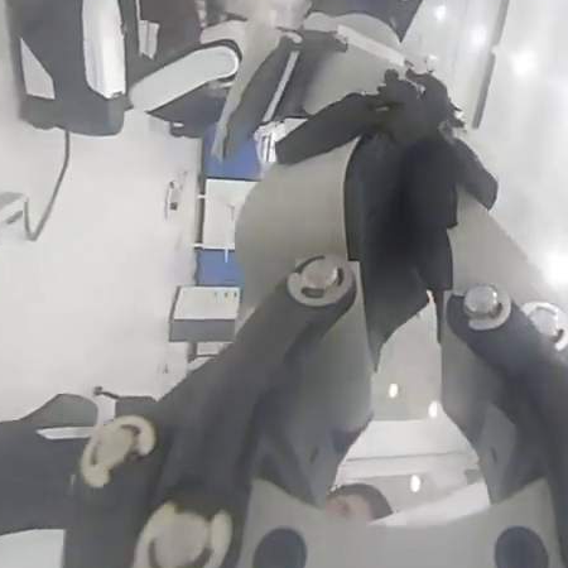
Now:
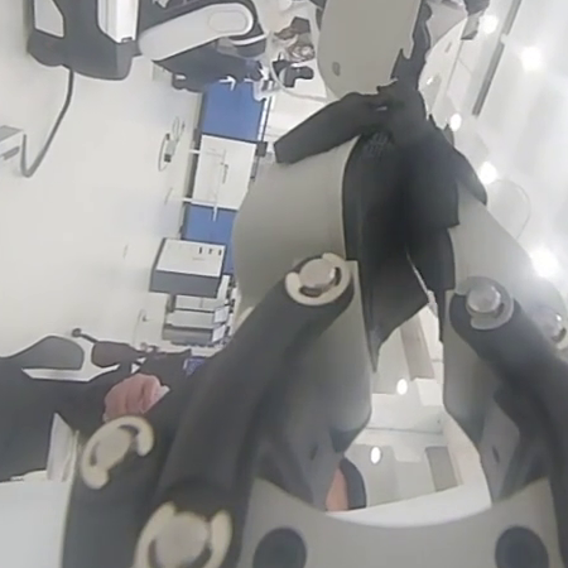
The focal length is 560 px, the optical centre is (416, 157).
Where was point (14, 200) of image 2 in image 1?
[22, 264]
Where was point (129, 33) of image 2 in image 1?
[119, 87]
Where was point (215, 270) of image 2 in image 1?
[232, 312]
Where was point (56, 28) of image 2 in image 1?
[47, 91]
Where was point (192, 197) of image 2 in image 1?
[202, 242]
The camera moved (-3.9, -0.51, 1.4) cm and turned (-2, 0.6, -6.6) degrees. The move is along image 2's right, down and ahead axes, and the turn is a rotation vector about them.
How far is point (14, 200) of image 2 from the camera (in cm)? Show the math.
Same point in image 1: (22, 264)
Lens distortion: small
Corrected for the turn = (22, 264) rotated by (2, -0.6, 6.6) degrees = (6, 198)
Parallax in x = 6 − 14 = -8 px, too small to triangulate
Depth ≈ 216.5 cm
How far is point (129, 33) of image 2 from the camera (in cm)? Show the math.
Same point in image 1: (119, 87)
Lens distortion: small
Corrected for the turn = (119, 87) rotated by (2, -0.6, 6.6) degrees = (121, 32)
Parallax in x = 121 − 129 = -8 px, too small to triangulate
Depth ≈ 220.9 cm
